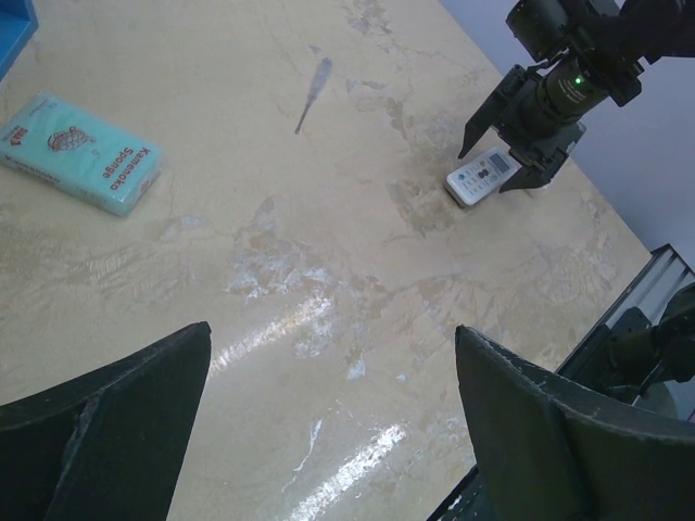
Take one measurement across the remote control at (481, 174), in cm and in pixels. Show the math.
True size ≈ 4.7 cm
Endpoints: (472, 162), (492, 190)
Size in pixels = √((492 − 472)² + (190 − 162)²) = 34 px
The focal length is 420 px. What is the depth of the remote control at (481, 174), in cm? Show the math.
Distance from the camera = focal length × true size / size in pixels = 420 × 4.7 / 34 = 58.1 cm
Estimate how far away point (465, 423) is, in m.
0.421
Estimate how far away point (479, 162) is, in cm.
57.3
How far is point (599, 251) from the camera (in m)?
0.635
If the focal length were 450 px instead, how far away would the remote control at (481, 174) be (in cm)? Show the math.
Distance from the camera = focal length × true size / size in pixels = 450 × 4.7 / 34 = 62.2 cm
